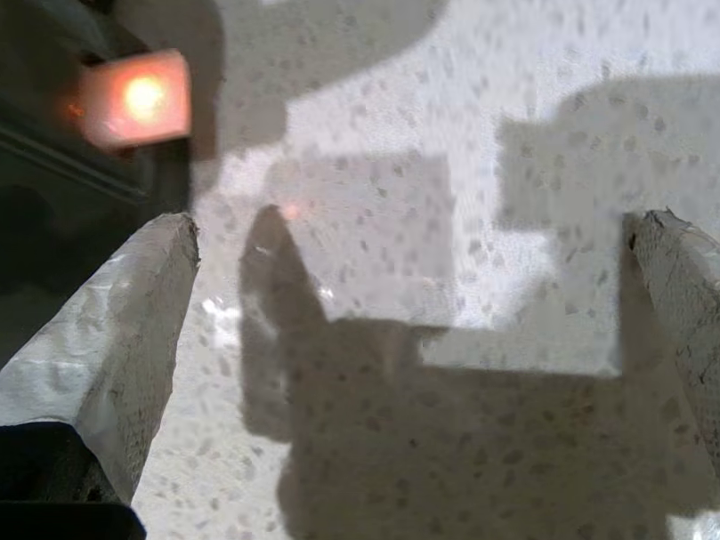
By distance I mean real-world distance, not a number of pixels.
Operator: What is the distance between point (382, 163) and point (188, 182), measured point to point? A rough figure will do. Don't use digits.
Robot: Fifty-five millimetres.
Operator: What's the camera depth reading for point (683, 117)? A rough figure will do. Don't use digits.
Robot: One hundred twenty-eight millimetres.
Operator: Where along the depth axis is point (714, 382), counting from the camera? A rough figure will do. Don't use digits.
Robot: Eighty-seven millimetres.
Operator: Distance from point (714, 382) to point (216, 521)? A rough figure will do. Don't use digits.
Robot: One hundred ten millimetres.
Operator: Say the depth of point (382, 163). A rough figure will do. Don't use digits.
Robot: One hundred forty-five millimetres.
